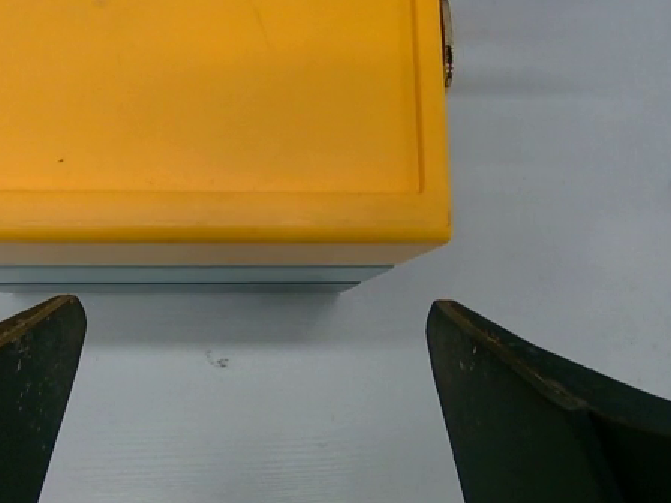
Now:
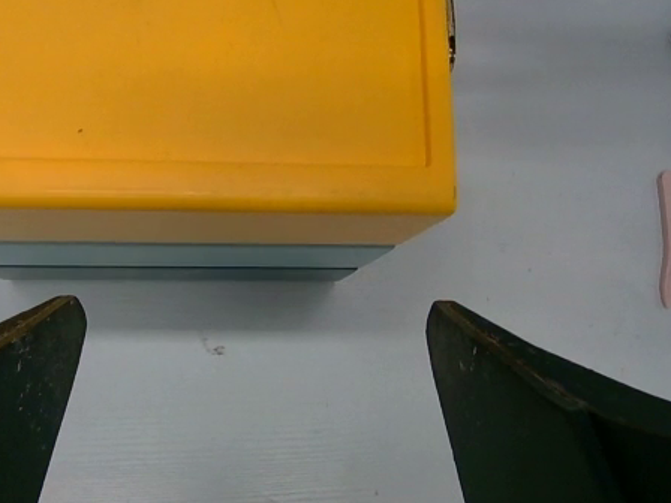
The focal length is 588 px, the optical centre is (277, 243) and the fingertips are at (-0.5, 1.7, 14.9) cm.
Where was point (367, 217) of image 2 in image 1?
[360, 245]
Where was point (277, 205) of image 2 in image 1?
[265, 235]
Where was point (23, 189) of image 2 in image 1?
[4, 221]
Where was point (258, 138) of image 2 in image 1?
[244, 165]
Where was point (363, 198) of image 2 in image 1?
[354, 226]
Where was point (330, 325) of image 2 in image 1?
[334, 337]
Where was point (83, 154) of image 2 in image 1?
[65, 186]
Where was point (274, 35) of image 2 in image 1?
[260, 56]
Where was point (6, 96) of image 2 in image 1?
out of view
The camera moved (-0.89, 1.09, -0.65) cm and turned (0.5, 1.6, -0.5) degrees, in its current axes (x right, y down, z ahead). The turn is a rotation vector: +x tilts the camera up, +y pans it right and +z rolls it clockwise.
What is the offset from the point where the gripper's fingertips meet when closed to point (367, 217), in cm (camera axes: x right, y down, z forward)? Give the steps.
Match in image 1: (360, 245)
Lens distortion: small
Without the rotation = (360, 245) rotated by (-0.5, -1.6, 0.5) degrees = (343, 251)
Parallax in y = 251 − 217 = 34 px
Pixels from centre = 251 − 243 = 8 px
Depth = (focal length × move down − pixels from centre × move ahead) / parallax = (588 × 1.09 − 8 × (-0.65)) / 34 = (640.92 − (-5.2)) / 34 = 646.12 / 34 = 19.0 cm
Right of the camera = (x − centre x) × depth / focal length = (367 − 277) × 19.0 / 588 = 2.9 cm
Down from the camera = (y − centre y) × depth / focal length = (217 − 243) × 19.0 / 588 = -0.8 cm
Offset = (right, down, depth) − fingertips = (2.9, -0.8, 19.0) − (-0.5, 1.7, 14.9) = (3.4, -2.5, 4.1) cm
Between the fingers? no
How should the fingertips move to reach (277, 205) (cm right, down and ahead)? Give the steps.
Match in image 1: (265, 235)
Lens distortion: small
Without the rotation = (265, 235) rotated by (-0.5, -1.6, 0.5) degrees = (249, 240)
Parallax in y = 240 − 205 = 35 px
Pixels from centre = 240 − 243 = -3 px
Depth = (focal length × move down − pixels from centre × move ahead) / parallax = (588 × 1.09 − (-3) × (-0.65)) / 35 = (640.92 − 1.95) / 35 = 638.97 / 35 = 18.3 cm
Right of the camera = (x − centre x) × depth / focal length = (277 − 277) × 18.3 / 588 = 0.0 cm
Down from the camera = (y − centre y) × depth / focal length = (205 − 243) × 18.3 / 588 = -1.2 cm
Offset = (right, down, depth) − fingertips = (0.0, -1.2, 18.3) − (-0.5, 1.7, 14.9) = (0.5, -2.9, 3.4) cm
Between the fingers? no
